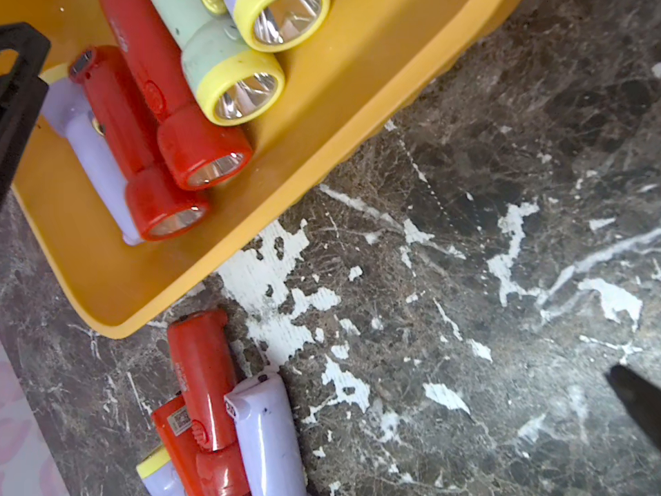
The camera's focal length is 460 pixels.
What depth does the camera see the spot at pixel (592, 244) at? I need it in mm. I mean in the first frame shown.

187

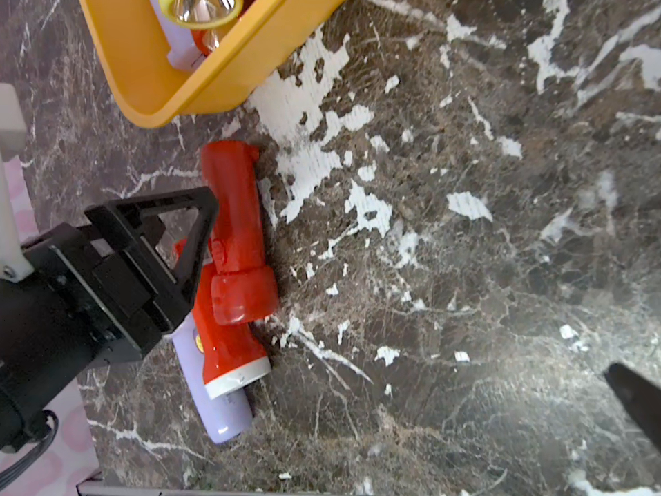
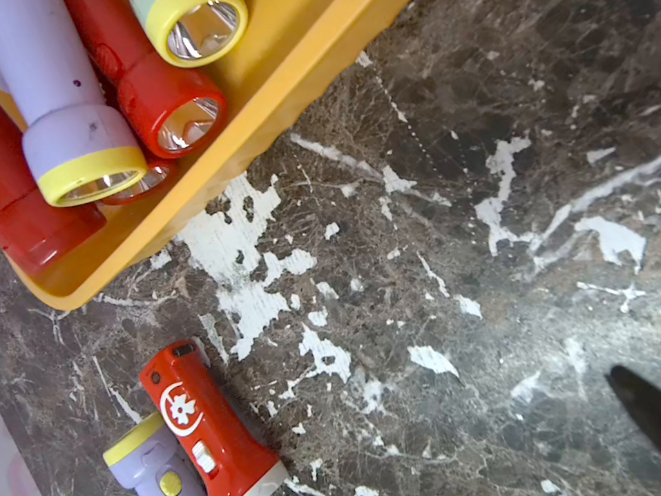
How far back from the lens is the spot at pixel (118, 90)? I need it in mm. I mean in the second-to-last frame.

326

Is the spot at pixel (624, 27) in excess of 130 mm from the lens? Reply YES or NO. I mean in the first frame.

YES

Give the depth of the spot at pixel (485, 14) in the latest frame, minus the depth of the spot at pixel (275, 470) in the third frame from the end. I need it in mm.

-124

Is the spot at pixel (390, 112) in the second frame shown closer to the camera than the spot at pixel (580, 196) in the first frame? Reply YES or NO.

NO

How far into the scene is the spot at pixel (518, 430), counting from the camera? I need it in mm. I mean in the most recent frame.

201

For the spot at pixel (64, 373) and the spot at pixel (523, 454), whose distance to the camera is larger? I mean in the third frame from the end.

spot at pixel (64, 373)

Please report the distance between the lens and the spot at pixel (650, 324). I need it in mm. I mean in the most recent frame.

158

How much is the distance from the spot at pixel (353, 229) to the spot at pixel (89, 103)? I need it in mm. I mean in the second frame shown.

359

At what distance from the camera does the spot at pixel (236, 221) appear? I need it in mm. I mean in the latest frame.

275

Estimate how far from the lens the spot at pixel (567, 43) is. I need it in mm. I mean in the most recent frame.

154

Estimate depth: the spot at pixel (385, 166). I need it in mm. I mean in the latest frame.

211

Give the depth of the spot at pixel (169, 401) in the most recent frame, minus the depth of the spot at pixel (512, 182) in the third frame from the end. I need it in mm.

95

